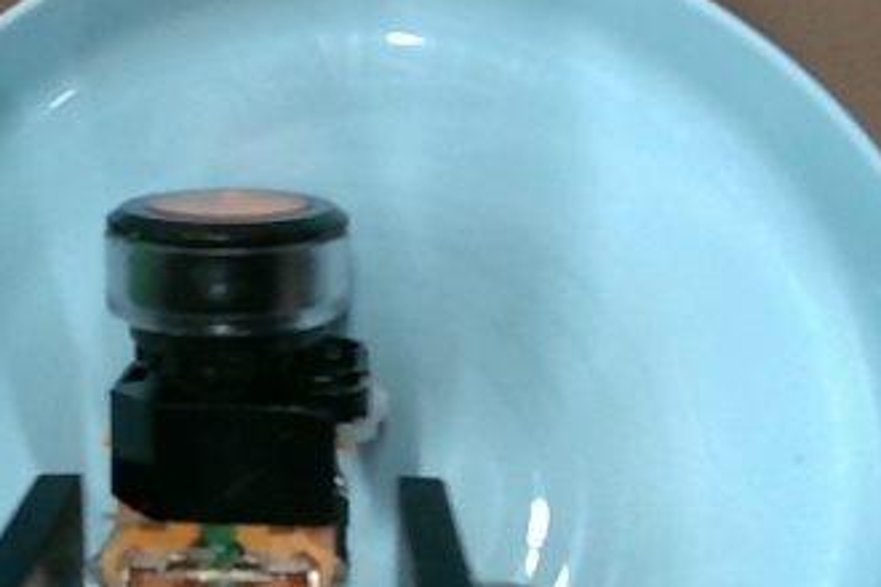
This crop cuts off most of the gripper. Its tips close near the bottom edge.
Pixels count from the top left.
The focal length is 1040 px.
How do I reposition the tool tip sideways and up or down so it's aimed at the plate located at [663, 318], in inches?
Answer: 2.6 inches to the right, 1.6 inches up
